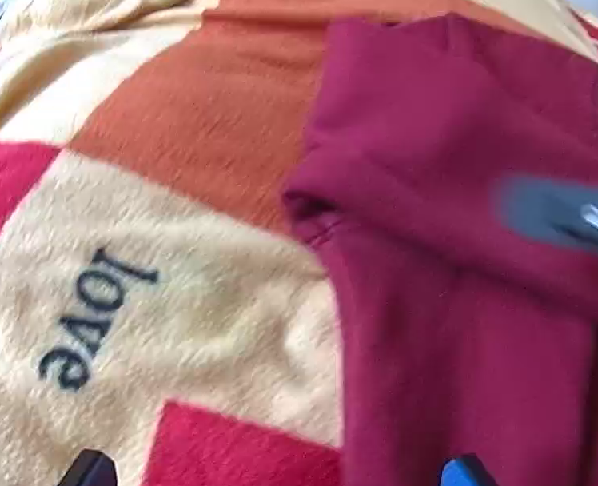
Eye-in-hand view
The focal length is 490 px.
Input: Need depth of the spot at pixel (431,484) from the camera.
A: 0.267 m
B: 0.137 m
Output: B
Input: What's the depth of the spot at pixel (117,97) in this frame?
A: 0.211 m
B: 0.378 m
Output: A
Input: Depth to the spot at pixel (404,309), please.
A: 0.094 m
B: 0.175 m
C: 0.051 m
Output: B
Input: I want to know how far the spot at pixel (400,385) is from the camera.
A: 0.080 m
B: 0.582 m
C: 0.155 m
D: 0.301 m
Output: C
Input: Need the farther of the spot at pixel (323,214) and the spot at pixel (306,29) from the camera.
A: the spot at pixel (323,214)
B: the spot at pixel (306,29)
Output: B
Input: Measure the spot at pixel (400,385) to the spot at pixel (431,484), straight line.
A: 0.034 m
B: 0.016 m
C: 0.075 m
Output: A
